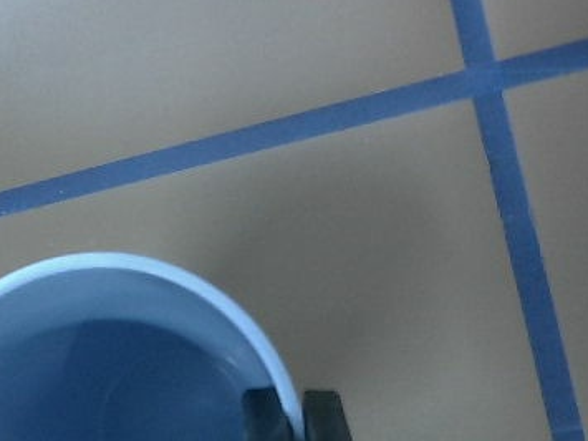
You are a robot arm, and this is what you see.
### Checking: how far is the cup at [52, 407] from my camera right now?
In this image, the depth of the cup at [52, 407] is roughly 8.3in.

### Where along the depth axis is pixel [298, 348], counting from the camera?
The camera is separated from pixel [298, 348] by 10.6in.

### Ranking pixel [153, 438] and pixel [206, 80] by distance from the camera, which comes out farther?
Checking pixel [153, 438] against pixel [206, 80], the farther from the camera turns out to be pixel [206, 80].

### Work out how far pixel [53, 251] is from the camera's viewpoint.
From the viewpoint of this photo, pixel [53, 251] is 11.4in away.

### distance from camera to pixel [353, 38]?
The image puts pixel [353, 38] at a depth of 10.8in.

### What's the depth to pixel [469, 430]?
Pixel [469, 430] is at a depth of 10.0in.

### What is the distance between the camera and pixel [100, 222]?
Along the camera's viewing axis, pixel [100, 222] is 11.3in out.

